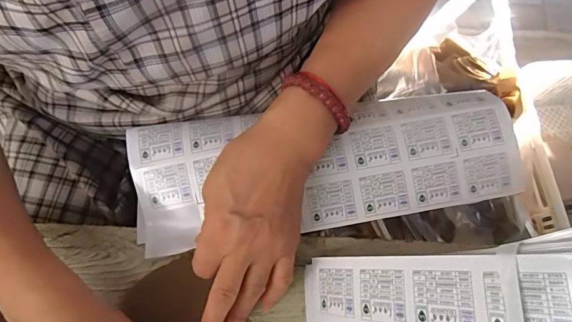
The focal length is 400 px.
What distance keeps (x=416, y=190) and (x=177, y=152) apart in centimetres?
20.7

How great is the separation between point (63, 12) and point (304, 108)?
0.513 ft

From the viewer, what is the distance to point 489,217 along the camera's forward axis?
0.68 metres

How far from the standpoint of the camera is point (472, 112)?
13.78 inches

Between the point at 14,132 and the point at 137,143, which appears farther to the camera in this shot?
the point at 14,132

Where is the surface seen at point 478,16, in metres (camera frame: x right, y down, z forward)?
(0.522, -0.393, 1.083)

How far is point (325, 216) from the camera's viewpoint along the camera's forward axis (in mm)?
332

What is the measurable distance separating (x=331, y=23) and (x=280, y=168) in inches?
5.12

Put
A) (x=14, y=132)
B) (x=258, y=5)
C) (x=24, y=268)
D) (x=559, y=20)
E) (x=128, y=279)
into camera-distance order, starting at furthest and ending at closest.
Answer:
(x=559, y=20) > (x=14, y=132) > (x=128, y=279) > (x=24, y=268) > (x=258, y=5)

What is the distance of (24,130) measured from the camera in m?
0.41

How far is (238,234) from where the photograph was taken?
27.1 centimetres

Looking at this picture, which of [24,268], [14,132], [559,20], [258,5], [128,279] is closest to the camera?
[258,5]

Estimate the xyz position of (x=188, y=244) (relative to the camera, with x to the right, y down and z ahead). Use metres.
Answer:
(-0.083, 0.071, 0.339)

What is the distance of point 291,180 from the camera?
288 mm

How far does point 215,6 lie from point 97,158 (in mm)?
263

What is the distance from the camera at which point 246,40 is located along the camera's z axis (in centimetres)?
27.1

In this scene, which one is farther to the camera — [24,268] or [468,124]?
[468,124]

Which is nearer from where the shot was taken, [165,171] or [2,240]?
[2,240]

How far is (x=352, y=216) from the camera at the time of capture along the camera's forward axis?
33.3 centimetres

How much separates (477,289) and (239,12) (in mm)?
209

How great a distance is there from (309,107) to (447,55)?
0.66 meters

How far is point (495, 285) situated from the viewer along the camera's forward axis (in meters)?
0.20

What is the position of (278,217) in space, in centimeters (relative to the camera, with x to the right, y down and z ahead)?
(-0.6, 4.0, 28.3)
